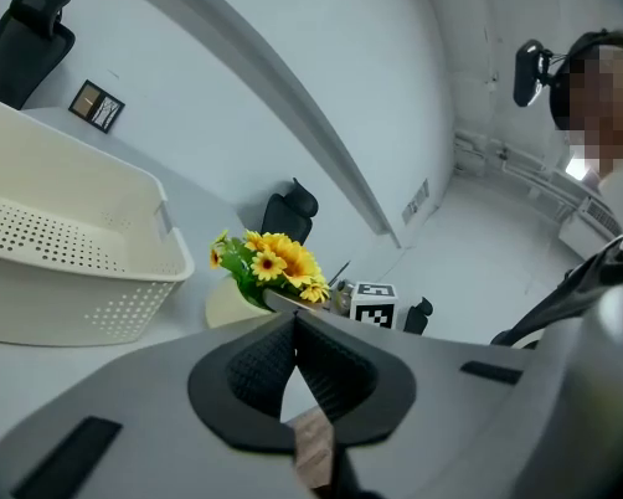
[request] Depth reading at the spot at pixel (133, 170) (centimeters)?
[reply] About 20.7 centimeters
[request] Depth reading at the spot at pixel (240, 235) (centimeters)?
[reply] About 75.3 centimeters
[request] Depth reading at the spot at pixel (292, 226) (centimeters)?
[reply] About 118.7 centimeters
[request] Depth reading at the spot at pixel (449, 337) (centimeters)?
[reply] About 195.9 centimeters
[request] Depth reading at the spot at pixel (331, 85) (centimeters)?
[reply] About 73.0 centimeters
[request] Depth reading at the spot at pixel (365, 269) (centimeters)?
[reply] About 258.3 centimeters
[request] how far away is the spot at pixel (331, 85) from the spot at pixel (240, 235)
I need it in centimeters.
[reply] About 87.0 centimeters
